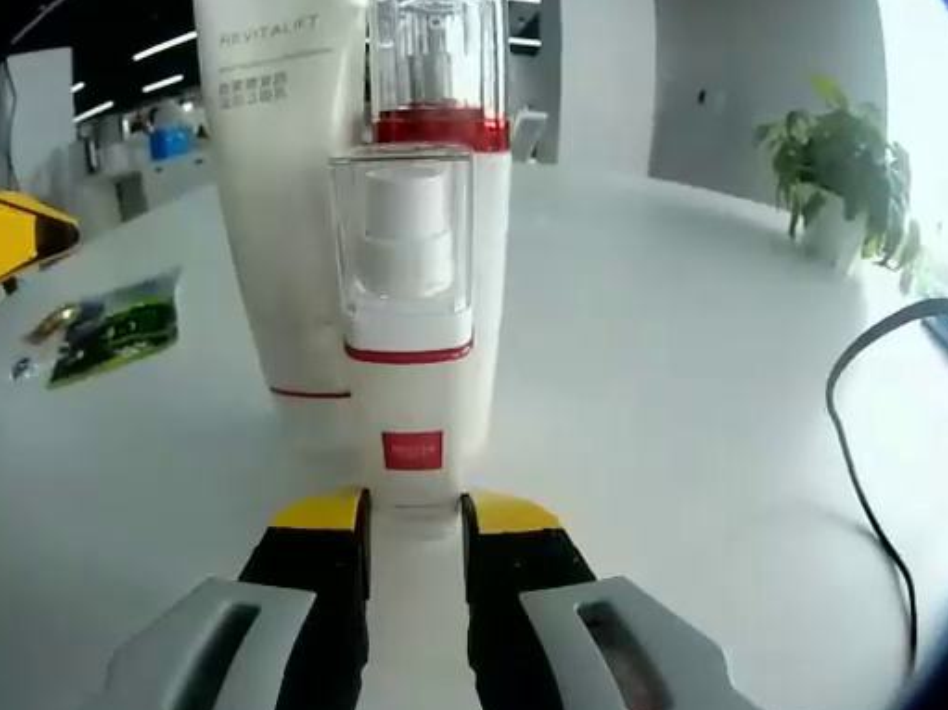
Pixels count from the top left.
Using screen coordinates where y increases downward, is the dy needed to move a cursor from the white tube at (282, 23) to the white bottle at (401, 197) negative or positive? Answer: Positive
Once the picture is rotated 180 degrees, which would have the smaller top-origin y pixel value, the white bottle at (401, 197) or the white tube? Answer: The white bottle
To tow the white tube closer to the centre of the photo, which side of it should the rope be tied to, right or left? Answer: Right
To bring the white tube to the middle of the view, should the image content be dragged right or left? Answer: Right
